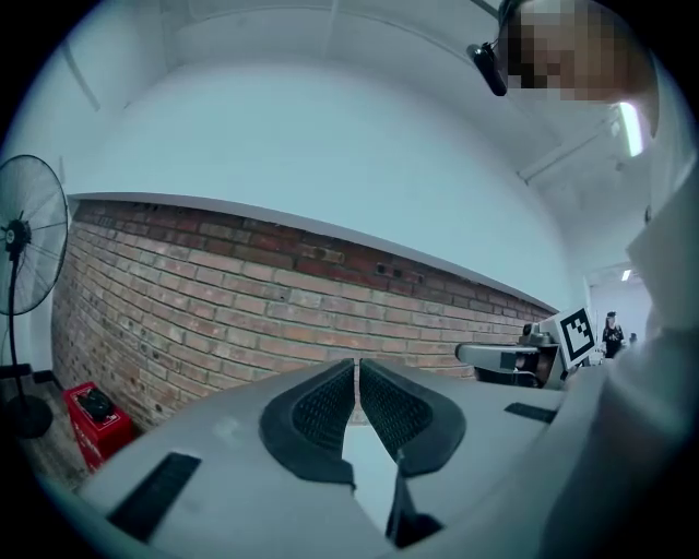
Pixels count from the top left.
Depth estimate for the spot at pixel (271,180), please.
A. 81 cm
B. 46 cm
B
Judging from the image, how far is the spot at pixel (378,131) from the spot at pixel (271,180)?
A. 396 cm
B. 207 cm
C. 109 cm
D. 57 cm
D
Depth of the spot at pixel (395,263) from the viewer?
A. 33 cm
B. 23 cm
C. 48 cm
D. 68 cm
D
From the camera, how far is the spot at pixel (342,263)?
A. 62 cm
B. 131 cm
A
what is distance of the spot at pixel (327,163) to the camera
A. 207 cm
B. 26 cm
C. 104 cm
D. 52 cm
D
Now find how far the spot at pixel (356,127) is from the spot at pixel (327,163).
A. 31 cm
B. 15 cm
A
